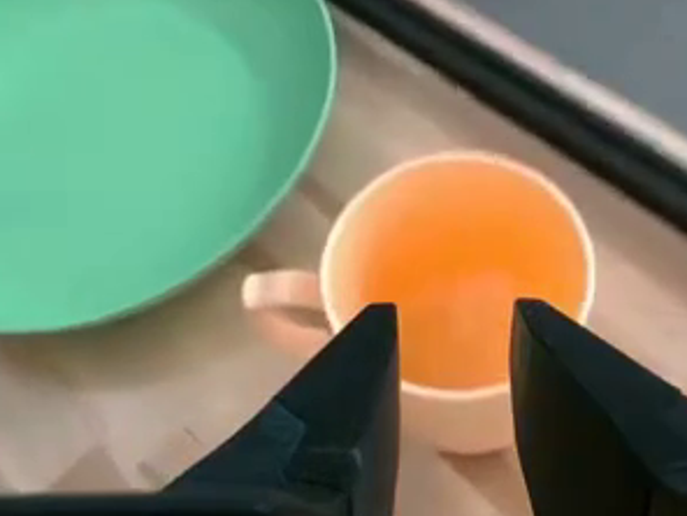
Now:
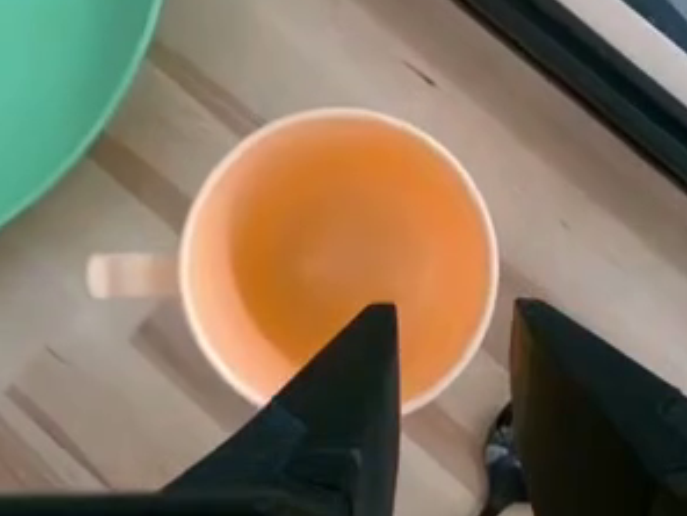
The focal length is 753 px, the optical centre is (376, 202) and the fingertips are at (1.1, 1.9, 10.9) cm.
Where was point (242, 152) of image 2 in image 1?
[370, 194]
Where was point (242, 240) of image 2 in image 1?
[369, 296]
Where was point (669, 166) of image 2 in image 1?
out of view
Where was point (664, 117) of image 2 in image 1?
out of view
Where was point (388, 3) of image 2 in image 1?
[501, 155]
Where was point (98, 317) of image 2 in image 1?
[233, 404]
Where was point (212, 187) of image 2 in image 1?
[344, 225]
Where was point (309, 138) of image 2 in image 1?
[434, 185]
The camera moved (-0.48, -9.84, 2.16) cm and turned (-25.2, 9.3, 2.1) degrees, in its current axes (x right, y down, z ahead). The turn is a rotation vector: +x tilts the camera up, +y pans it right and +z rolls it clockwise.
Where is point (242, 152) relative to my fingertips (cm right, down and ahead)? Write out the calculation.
In image 1: (370, 194)
Lens distortion: small
Without the rotation = (370, 194) rotated by (25.2, -9.3, -2.1) degrees = (230, -163)
Parallax in y = -163 − 152 = -315 px
Pixels from centre = -163 − 202 = -365 px
Depth = (focal length × move down − pixels from centre × move ahead) / parallax = (753 × (-9.84) − (-365) × 2.16) / (-315) = (-7409.52 − (-788.4)) / (-315) = -6621.12 / (-315) = 21.0 cm
Right of the camera = (x − centre x) × depth / focal length = (242 − 376) × 21.0 / 753 = -3.7 cm
Down from the camera = (y − centre y) × depth / focal length = (152 − 202) × 21.0 / 753 = -1.4 cm
Offset = (right, down, depth) − fingertips = (-3.7, -1.4, 21.0) − (1.1, 1.9, 10.9) = (-4.8, -3.3, 10.1) cm
Between the fingers? no
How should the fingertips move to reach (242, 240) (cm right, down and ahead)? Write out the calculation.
In image 1: (369, 296)
Lens distortion: small
Without the rotation = (369, 296) rotated by (25.2, -9.3, -2.1) degrees = (238, -43)
Parallax in y = -43 − 240 = -283 px
Pixels from centre = -43 − 202 = -245 px
Depth = (focal length × move down − pixels from centre × move ahead) / parallax = (753 × (-9.84) − (-245) × 2.16) / (-283) = (-7409.52 − (-529.2)) / (-283) = -6880.32 / (-283) = 24.3 cm
Right of the camera = (x − centre x) × depth / focal length = (242 − 376) × 24.3 / 753 = -4.3 cm
Down from the camera = (y − centre y) × depth / focal length = (240 − 202) × 24.3 / 753 = 1.2 cm
Offset = (right, down, depth) − fingertips = (-4.3, 1.2, 24.3) − (1.1, 1.9, 10.9) = (-5.4, -0.7, 13.4) cm
Between the fingers? no
